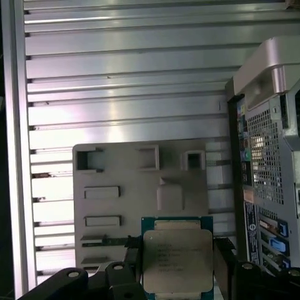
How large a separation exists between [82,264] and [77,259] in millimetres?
24

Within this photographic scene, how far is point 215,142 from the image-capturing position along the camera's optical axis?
16.17 inches

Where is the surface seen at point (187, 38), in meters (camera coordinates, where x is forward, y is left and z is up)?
(0.421, -0.064, 0.190)

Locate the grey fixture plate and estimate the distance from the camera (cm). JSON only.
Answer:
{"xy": [139, 187], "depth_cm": 40.3}

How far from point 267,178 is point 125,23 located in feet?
1.110

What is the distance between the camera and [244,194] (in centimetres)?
38.1

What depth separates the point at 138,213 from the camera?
402 mm

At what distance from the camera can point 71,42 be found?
16.75 inches

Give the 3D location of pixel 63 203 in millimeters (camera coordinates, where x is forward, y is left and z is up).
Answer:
(412, 142, -89)

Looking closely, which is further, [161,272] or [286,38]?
[286,38]

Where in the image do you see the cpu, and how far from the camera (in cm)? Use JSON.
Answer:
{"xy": [175, 259], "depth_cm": 14.4}

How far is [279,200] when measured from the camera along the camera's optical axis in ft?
0.892

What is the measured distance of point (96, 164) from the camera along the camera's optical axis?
40.8cm

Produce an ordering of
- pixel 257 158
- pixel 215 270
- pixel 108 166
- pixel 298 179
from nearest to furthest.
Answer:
1. pixel 215 270
2. pixel 298 179
3. pixel 257 158
4. pixel 108 166

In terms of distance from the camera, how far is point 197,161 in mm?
385

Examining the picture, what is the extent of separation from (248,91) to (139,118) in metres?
0.176

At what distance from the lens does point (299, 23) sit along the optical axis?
418mm

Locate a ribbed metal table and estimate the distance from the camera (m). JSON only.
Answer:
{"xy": [121, 81], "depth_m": 0.420}

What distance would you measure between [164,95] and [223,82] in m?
0.104
